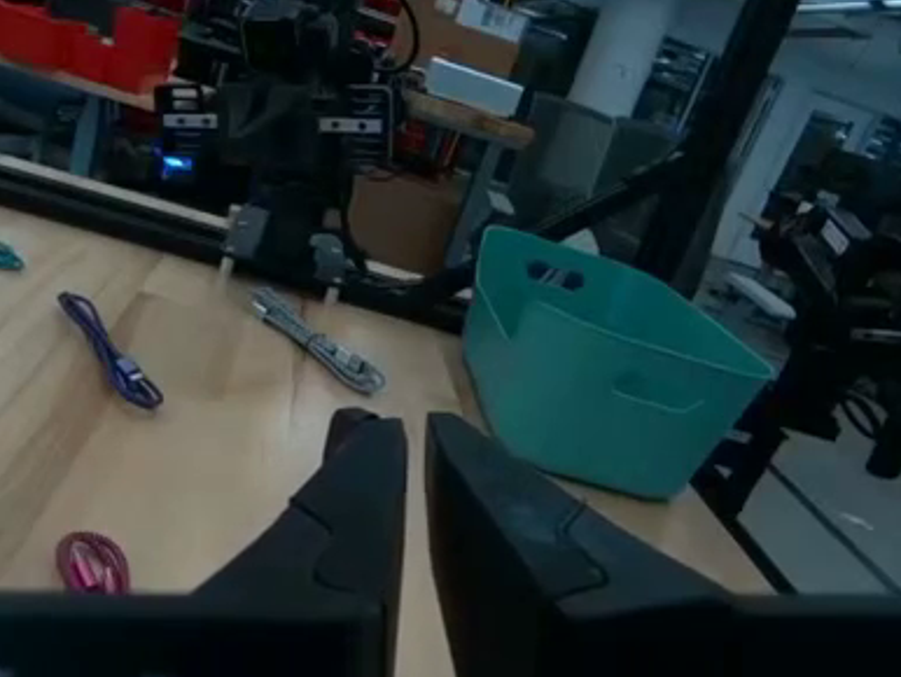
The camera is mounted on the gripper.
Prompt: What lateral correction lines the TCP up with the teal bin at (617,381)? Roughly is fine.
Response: Right by 16 cm

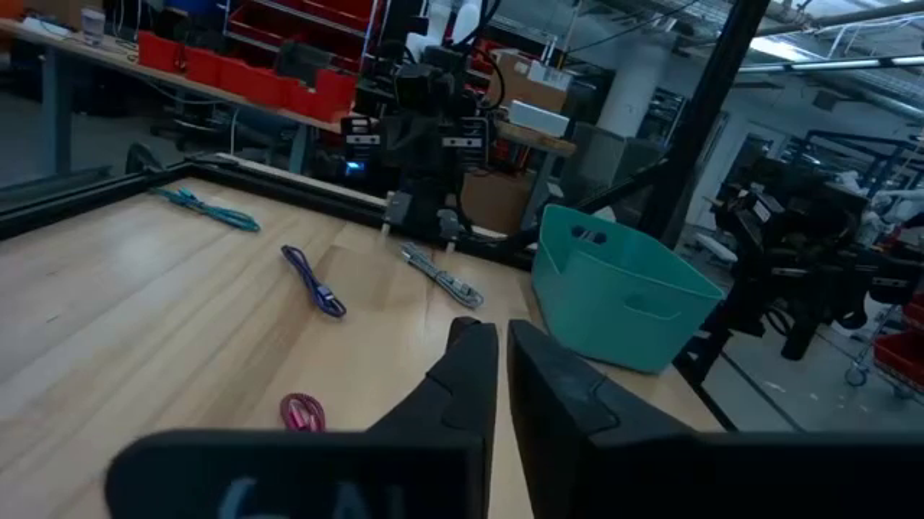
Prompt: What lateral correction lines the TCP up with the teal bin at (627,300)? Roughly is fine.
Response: Right by 16 cm

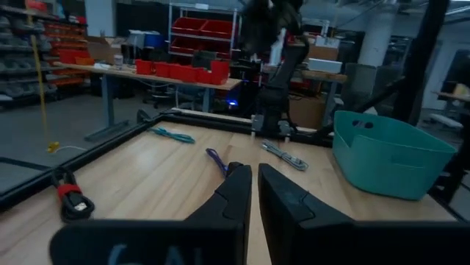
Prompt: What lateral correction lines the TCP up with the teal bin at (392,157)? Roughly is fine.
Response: Right by 29 cm

